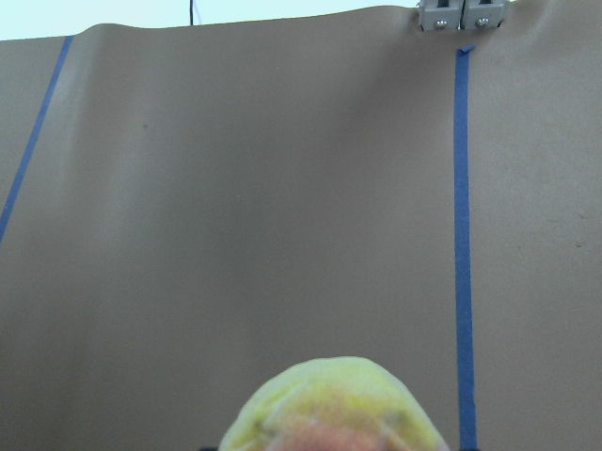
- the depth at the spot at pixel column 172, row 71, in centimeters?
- It's roughly 41.9 centimeters from the lens.
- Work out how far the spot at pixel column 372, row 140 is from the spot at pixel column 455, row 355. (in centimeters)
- I'd say 17.2 centimeters.
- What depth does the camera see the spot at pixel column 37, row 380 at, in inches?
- The camera is 13.1 inches from the spot at pixel column 37, row 380.
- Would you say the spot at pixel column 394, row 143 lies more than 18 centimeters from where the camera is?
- Yes.
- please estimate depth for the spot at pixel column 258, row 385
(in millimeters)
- The depth is 300 millimeters.
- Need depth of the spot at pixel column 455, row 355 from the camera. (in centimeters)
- 28.1 centimeters or so.
